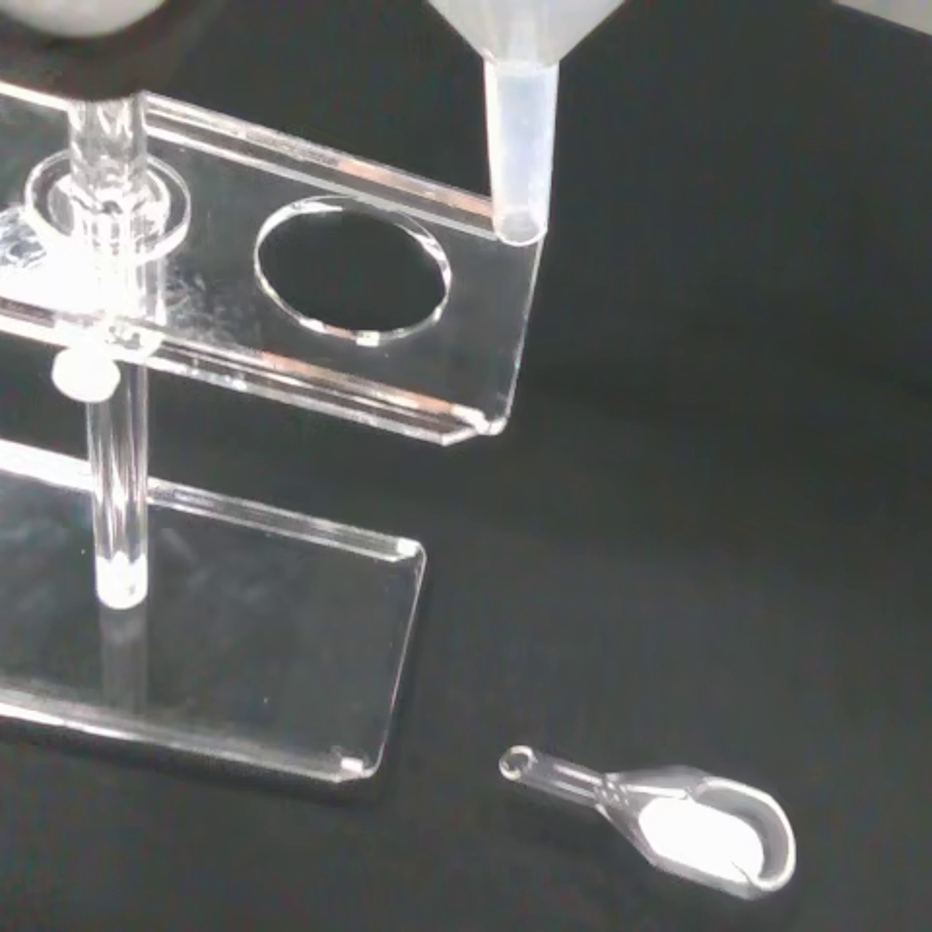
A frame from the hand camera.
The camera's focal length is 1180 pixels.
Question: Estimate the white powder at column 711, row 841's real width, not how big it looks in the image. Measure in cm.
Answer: The span of the white powder at column 711, row 841 from edge to edge is 2.2 cm.

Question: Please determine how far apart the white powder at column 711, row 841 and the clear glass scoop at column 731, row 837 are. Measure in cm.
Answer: The white powder at column 711, row 841 and the clear glass scoop at column 731, row 837 are 0.8 cm apart.

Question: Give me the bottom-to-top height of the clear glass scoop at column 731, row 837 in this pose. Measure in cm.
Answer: In this pose, the height of the clear glass scoop at column 731, row 837 is 1.7 cm.

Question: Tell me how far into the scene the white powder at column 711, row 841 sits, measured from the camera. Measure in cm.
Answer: Along the camera's viewing axis, the white powder at column 711, row 841 is 41.8 cm out.

